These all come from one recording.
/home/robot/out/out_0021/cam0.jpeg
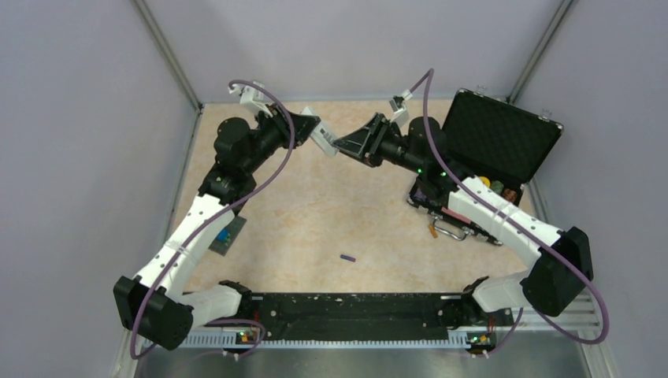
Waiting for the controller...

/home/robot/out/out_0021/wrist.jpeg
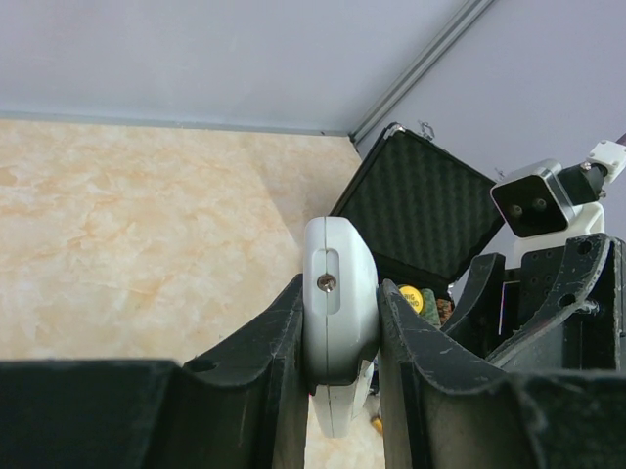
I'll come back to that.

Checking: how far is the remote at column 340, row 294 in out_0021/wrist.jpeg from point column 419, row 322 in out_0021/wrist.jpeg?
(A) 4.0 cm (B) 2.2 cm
B
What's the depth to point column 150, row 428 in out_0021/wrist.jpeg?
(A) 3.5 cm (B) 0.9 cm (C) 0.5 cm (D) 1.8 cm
A
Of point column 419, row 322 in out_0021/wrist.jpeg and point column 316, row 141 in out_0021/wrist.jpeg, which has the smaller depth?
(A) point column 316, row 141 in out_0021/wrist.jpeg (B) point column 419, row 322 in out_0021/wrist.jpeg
B
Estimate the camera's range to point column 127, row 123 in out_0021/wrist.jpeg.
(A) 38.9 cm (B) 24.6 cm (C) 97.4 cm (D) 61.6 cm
D
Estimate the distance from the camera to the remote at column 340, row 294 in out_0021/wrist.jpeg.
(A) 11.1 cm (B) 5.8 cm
A
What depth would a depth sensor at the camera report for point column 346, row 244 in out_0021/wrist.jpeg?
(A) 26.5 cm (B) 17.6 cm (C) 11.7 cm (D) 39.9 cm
C
